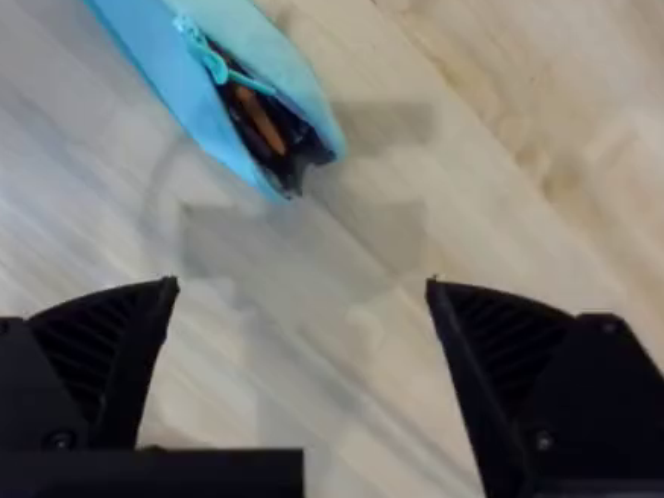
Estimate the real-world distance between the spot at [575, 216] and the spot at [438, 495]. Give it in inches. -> Approx. 11.3 inches.
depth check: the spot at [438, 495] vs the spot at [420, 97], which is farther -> The spot at [438, 495].
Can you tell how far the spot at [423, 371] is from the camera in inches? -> Approx. 19.7 inches.
